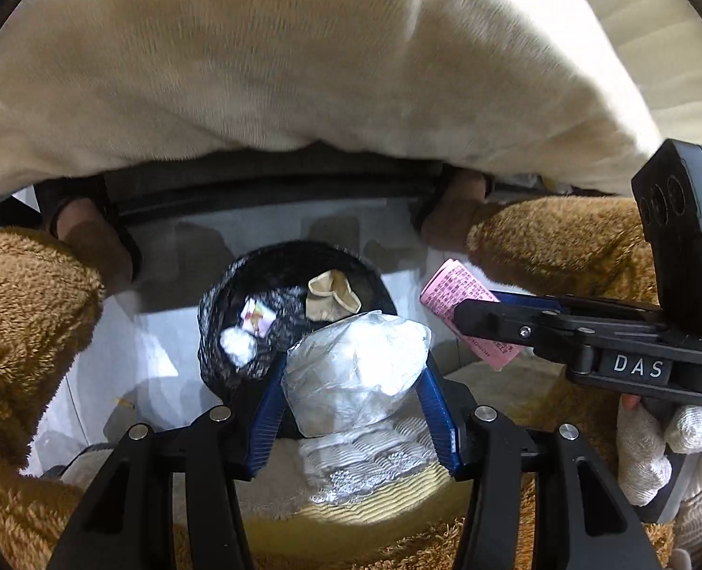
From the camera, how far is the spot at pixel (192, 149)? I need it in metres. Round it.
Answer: I'd estimate 0.16 metres.
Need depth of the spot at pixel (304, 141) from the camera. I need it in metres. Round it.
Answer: It's roughly 0.19 metres from the lens.
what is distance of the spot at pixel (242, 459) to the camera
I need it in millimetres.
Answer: Approximately 62 millimetres.
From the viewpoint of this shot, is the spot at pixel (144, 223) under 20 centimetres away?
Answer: No
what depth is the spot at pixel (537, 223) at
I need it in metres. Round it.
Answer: Depth: 0.30 metres.
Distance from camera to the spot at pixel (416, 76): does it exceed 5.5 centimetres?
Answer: Yes
